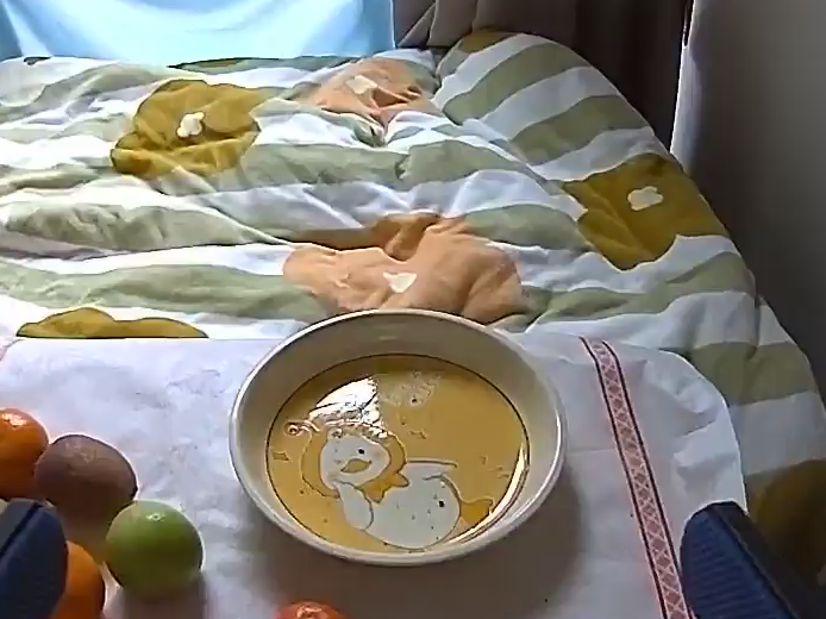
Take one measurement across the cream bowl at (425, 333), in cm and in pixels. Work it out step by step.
Physical size ≈ 19.5 cm
Opposite edges: (229, 438), (563, 438)
Size in the image = 563 - 229 = 334 px
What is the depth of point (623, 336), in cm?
74.6
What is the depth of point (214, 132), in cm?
106.3
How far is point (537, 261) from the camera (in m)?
0.858
